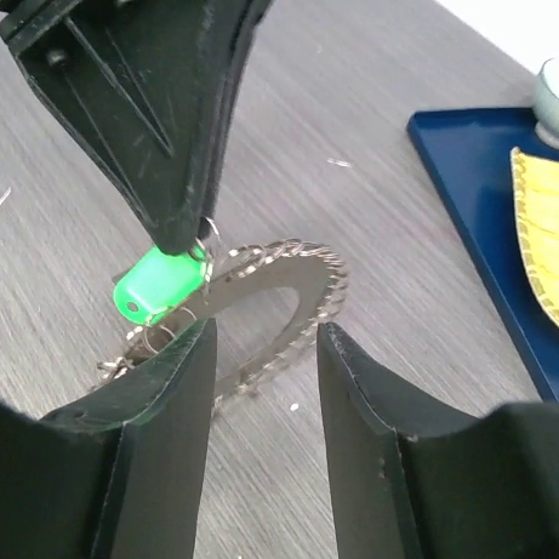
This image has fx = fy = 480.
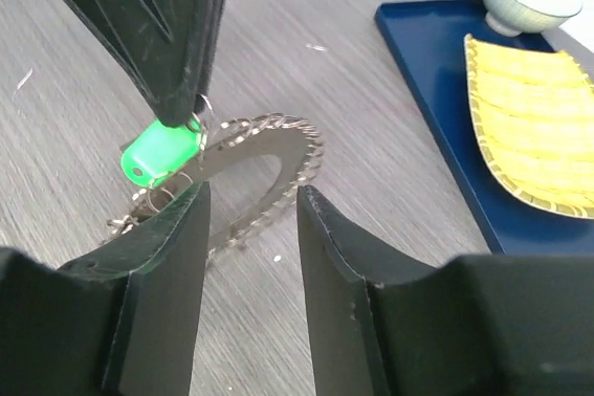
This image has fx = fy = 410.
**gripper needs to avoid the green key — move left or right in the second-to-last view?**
Right

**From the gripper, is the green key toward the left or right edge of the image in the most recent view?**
Left

